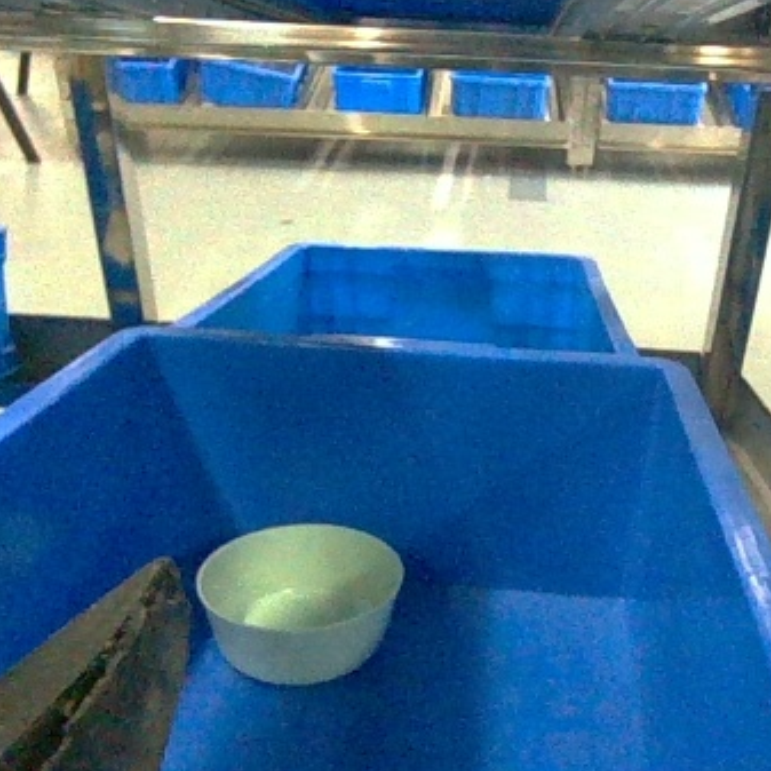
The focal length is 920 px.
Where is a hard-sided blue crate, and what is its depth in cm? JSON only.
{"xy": [509, 300], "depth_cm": 100.3}
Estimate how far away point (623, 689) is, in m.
0.536
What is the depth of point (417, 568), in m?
0.619
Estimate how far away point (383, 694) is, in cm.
52.0
